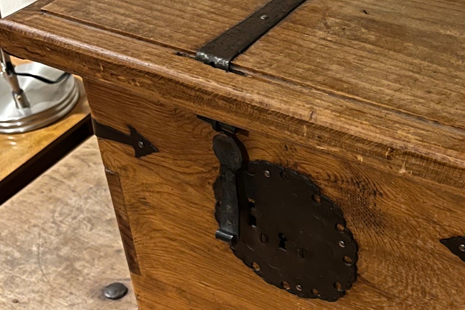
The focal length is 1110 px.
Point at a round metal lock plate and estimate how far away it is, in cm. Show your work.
Position in the image: (293, 233)
Edges: (241, 170), (342, 295)
Apparent size = √((342 - 241)² + (295 - 170)²) = 161 px
Real size ≈ 13.4 cm
Distance from the camera = focal length × real size / apparent size = 1110 × 13.4 / 161 = 92.4 cm
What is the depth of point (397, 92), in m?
0.822
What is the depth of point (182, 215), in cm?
99.7
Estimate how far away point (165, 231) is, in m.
1.022
